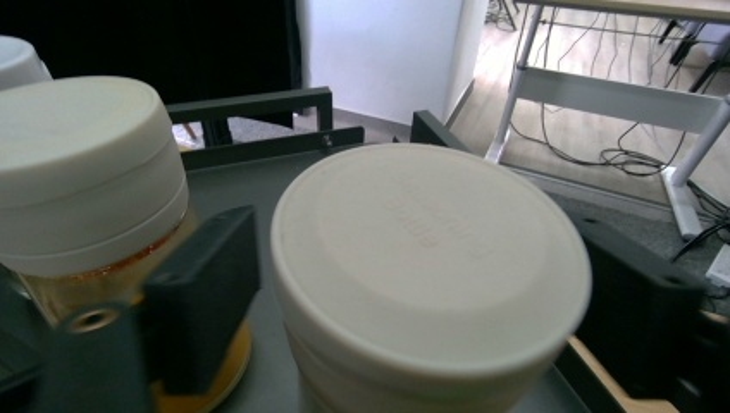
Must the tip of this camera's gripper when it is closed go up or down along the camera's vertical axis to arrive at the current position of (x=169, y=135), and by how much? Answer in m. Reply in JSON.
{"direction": "up", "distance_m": 0.028}

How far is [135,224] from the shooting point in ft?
0.336

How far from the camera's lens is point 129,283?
4.20 inches

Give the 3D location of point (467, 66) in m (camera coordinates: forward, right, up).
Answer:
(2.090, 0.573, 0.786)

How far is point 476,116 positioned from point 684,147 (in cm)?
100.8

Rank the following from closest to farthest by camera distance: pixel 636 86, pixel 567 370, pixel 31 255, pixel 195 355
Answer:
pixel 195 355 → pixel 31 255 → pixel 567 370 → pixel 636 86

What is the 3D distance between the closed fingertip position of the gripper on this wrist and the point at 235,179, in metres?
0.221

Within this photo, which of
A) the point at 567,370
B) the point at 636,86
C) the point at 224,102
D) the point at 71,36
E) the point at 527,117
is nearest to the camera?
the point at 567,370

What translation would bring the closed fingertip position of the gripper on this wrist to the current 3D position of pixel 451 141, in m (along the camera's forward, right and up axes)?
(0.144, 0.051, 0.051)

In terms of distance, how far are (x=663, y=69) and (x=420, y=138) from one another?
3.011 m

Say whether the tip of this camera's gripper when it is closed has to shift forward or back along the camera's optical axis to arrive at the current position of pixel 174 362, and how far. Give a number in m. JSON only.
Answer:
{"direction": "back", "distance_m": 0.046}

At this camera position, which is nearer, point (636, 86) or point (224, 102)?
point (224, 102)

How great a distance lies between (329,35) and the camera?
1.799 m

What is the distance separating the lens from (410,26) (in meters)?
1.665

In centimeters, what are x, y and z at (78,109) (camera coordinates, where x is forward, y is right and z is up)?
(10.3, -7.9, 2.7)

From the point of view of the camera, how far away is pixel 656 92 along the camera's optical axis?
59.89 inches

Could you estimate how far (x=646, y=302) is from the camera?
0.067m

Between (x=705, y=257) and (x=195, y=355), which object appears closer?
(x=195, y=355)

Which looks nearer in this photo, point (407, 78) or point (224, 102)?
point (224, 102)

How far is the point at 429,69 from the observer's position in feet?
5.718

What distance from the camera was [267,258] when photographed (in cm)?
24.2

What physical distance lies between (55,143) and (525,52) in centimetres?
184.4

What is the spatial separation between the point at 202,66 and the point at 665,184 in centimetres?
205.8

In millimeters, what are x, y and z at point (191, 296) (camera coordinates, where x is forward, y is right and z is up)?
(65, -30, -16)

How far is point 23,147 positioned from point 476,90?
259.4cm

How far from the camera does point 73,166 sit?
0.086 metres

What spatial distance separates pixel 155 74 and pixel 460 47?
1.306m
